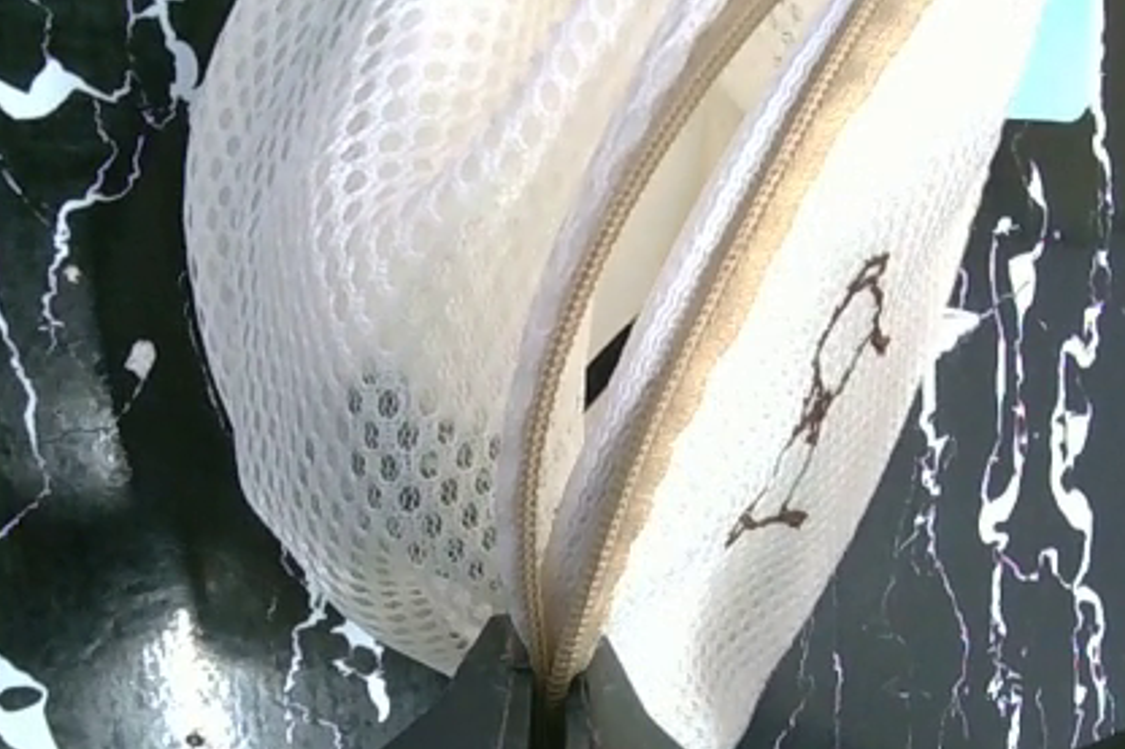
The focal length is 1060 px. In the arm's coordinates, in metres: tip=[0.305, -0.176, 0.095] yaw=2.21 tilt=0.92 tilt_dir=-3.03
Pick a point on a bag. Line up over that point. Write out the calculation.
Bag: pixel (539, 104)
Where the gripper would land: (333, 559)
Gap right in the image ≈ -0.014 m (measured in the arm's xy plane; from this camera angle, the point appears right of the landing spot)
Gap up in the image ≈ 0.069 m
Image right, in the arm's axes = (cos(yaw), sin(yaw)) = (cos(2.21), sin(2.21)) = (-0.597, 0.803)
Image up, in the arm's axes = (-sin(yaw), cos(yaw)) = (-0.803, -0.597)
Move = gap right × image right + gap up × image up = -0.014 × (-0.597, 0.803) + 0.069 × (-0.803, -0.597) = (-0.047, -0.052) m
New position = tip + move = (0.305, -0.176) + (-0.047, -0.052) = (0.258, -0.228) m
Distance to move = √((-0.047)² + (-0.052)²) = 0.070 m
Lined up before moving (within 0.02 m)? 0.070 ≥ 0.02, so no
